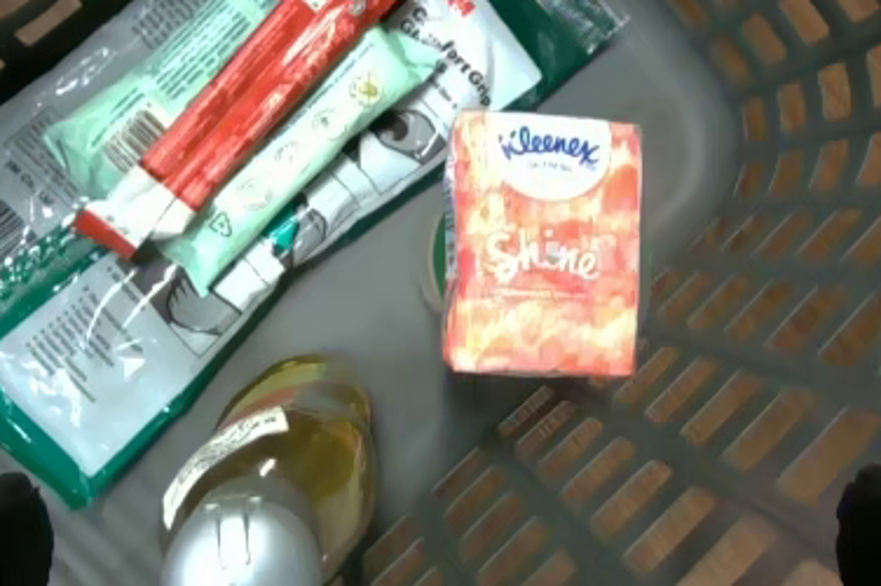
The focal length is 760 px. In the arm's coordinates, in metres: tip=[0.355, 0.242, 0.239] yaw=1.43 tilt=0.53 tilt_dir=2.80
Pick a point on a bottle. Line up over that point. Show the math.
Bottle: pixel (268, 502)
Going straight down, the gripper lands at: (378, 361)
Offset right in the picture ≈ -0.027 m
Offset up in the picture ≈ -0.015 m
Picture right, in the arm's axes = (cos(yaw), sin(yaw)) = (cos(1.43), sin(1.43)) = (0.140, 0.990)
Picture up, in the arm's axes = (-sin(yaw), cos(yaw)) = (-0.990, 0.140)
Move = offset right · picture right + offset up · picture up = -0.027 · (0.140, 0.990) + (-0.015) · (-0.990, 0.140) = (0.011, -0.029) m
Target = tip + move = (0.355, 0.242) + (0.011, -0.029) = (0.366, 0.213) m
Distance to move = √(0.011² + (-0.029)²) = 0.031 m
Lined up to begin with (within 0.02 m)? 0.031 ≥ 0.02, so no
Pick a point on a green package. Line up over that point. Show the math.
Green package: pixel (101, 139)
Going straight down, the gripper lands at: (378, 361)
Offset right in the picture ≈ -0.101 m
Offset up in the picture ≈ 0.082 m
Picture right, in the arm's axes = (cos(yaw), sin(yaw)) = (cos(1.43), sin(1.43)) = (0.140, 0.990)
Picture up, in the arm's axes = (-sin(yaw), cos(yaw)) = (-0.990, 0.140)
Move = offset right · picture right + offset up · picture up = -0.101 · (0.140, 0.990) + 0.082 · (-0.990, 0.140) = (-0.095, -0.089) m
Target = tip + move = (0.355, 0.242) + (-0.095, -0.089) = (0.260, 0.153) m
Distance to move = √((-0.095)² + (-0.089)²) = 0.130 m
Lined up to begin with (within 0.02 m)? 0.130 ≥ 0.02, so no
